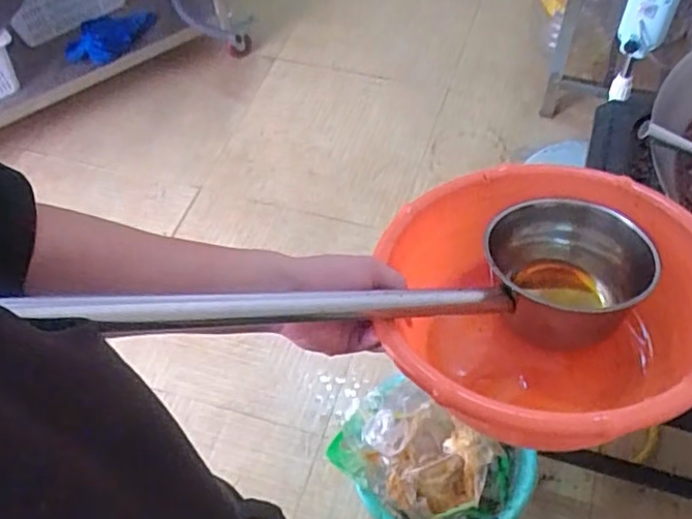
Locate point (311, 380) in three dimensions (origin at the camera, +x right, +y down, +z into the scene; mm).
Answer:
(-78, 280, 1510)

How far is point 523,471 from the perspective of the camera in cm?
105.6

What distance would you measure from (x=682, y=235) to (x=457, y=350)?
9.08 inches

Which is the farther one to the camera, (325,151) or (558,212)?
(325,151)

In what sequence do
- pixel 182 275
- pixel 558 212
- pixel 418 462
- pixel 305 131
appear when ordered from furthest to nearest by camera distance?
pixel 305 131, pixel 418 462, pixel 558 212, pixel 182 275

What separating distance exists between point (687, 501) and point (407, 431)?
55.6cm

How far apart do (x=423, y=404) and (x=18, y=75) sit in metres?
1.238

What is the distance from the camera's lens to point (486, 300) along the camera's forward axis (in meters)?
0.558

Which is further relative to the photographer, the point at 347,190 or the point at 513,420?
the point at 347,190

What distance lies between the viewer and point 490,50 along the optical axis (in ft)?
4.246

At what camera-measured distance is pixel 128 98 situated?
5.477ft

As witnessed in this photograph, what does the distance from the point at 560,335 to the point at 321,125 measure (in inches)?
41.04

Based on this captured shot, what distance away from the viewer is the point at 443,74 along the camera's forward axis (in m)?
1.366

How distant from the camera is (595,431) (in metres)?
0.432

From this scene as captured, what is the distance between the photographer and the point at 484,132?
1.474 meters

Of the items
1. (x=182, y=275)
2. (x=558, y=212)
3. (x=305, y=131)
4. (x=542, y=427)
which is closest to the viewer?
(x=542, y=427)

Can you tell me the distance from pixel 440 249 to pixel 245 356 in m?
0.995

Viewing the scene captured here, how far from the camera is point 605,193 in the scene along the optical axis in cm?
58.2

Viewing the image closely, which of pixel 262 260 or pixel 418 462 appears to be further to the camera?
pixel 418 462

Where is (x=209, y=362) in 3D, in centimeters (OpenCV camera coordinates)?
(-31.2, 23.6, 152.2)

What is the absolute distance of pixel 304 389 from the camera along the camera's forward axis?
1.505 m

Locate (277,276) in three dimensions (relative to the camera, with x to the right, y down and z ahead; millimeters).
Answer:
(-54, 14, 523)

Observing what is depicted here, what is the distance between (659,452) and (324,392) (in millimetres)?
715
